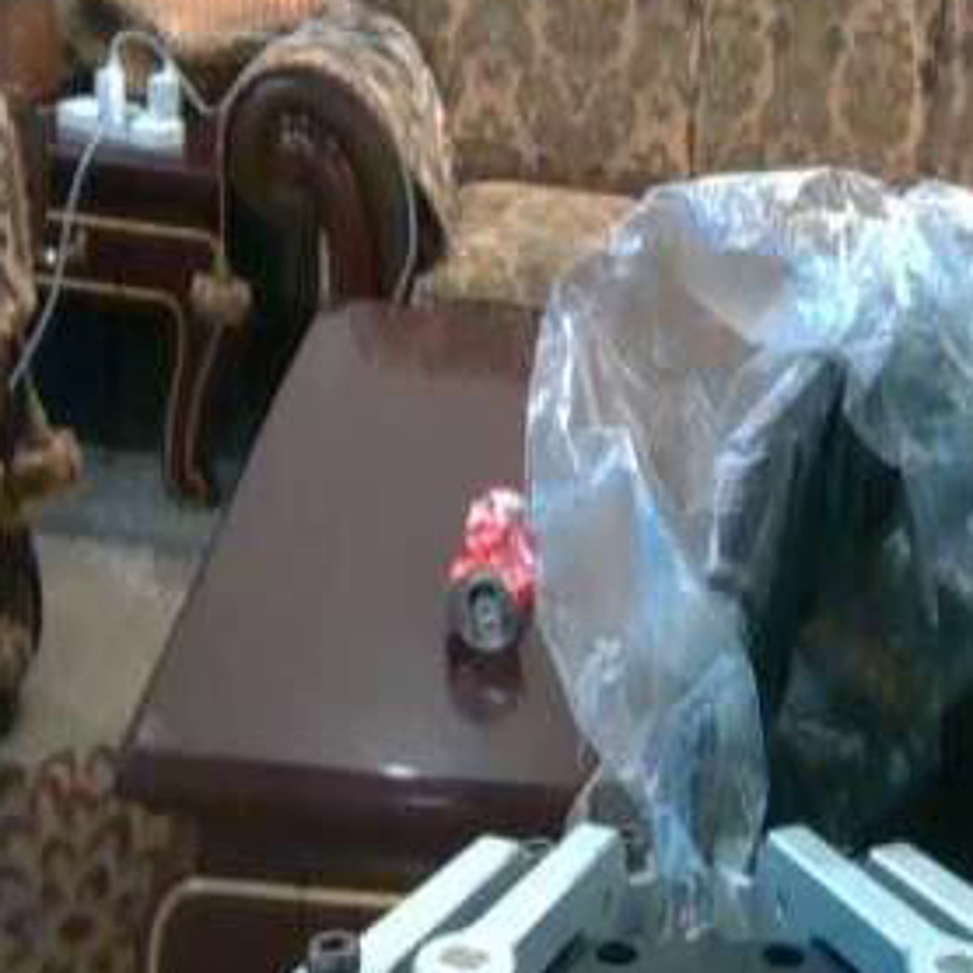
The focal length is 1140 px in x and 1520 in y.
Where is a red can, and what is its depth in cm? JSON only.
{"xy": [498, 565], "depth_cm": 92.9}
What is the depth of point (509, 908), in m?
0.14
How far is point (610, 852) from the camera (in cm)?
14.9
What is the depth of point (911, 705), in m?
0.20
